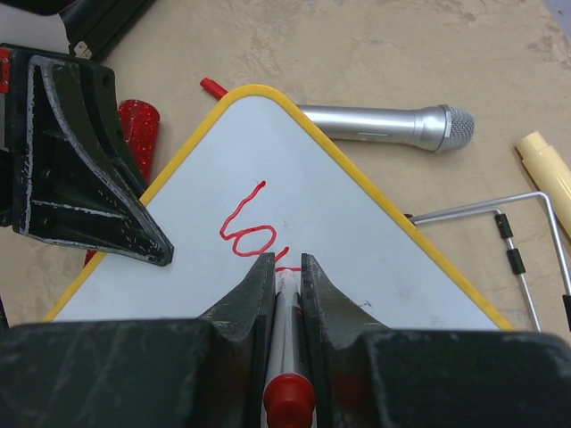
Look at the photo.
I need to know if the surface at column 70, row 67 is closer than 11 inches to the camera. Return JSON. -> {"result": true}
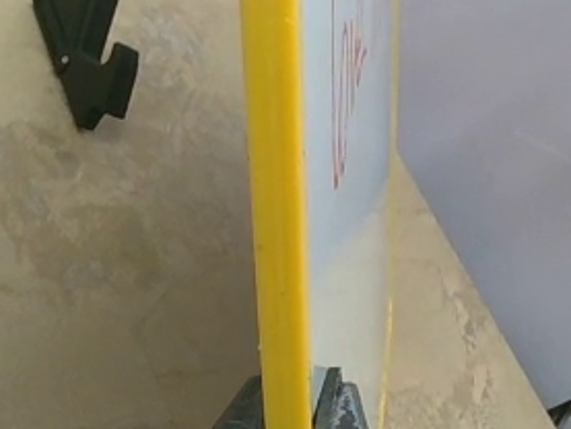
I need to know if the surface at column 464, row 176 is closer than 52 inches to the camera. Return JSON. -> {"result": true}
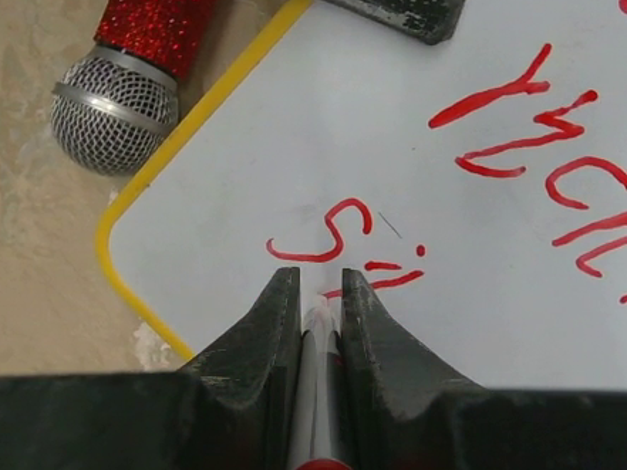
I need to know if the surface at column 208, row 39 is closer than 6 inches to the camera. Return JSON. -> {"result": false}
